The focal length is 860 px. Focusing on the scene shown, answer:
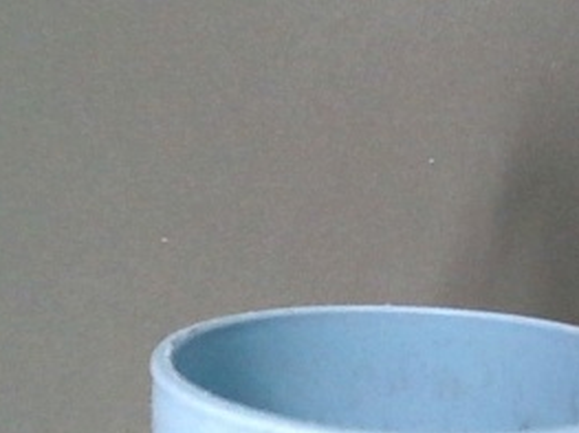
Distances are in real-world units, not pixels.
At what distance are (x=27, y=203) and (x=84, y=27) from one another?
55 mm

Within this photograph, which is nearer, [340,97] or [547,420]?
[547,420]

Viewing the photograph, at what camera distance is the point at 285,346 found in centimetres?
15.7

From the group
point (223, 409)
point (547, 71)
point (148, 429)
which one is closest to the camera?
point (223, 409)

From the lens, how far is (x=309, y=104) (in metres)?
0.252

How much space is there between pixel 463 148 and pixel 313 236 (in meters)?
0.050

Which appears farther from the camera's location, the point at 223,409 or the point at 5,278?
the point at 5,278

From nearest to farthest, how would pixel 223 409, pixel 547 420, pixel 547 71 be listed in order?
pixel 223 409, pixel 547 420, pixel 547 71

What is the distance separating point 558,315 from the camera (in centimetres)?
23.3

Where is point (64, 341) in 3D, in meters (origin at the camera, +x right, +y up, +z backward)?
(-0.065, -0.038, -0.271)

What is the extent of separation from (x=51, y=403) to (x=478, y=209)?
0.141 meters

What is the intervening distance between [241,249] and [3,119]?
8.2 cm

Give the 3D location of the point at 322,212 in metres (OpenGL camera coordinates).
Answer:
(0.010, 0.001, -0.251)

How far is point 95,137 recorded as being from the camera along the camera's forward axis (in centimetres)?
26.9

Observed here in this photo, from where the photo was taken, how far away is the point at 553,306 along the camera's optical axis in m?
0.233

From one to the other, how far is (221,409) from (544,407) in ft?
0.237

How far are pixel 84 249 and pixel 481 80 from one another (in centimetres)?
12.8

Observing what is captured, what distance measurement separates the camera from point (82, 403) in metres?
0.269

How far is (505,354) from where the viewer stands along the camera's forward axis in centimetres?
15.5

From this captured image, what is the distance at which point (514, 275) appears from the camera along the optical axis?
236 millimetres

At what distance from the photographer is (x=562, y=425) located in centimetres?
14.8

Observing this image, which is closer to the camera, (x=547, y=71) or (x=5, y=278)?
(x=547, y=71)

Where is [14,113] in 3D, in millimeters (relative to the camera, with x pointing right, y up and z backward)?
(-80, 31, -276)
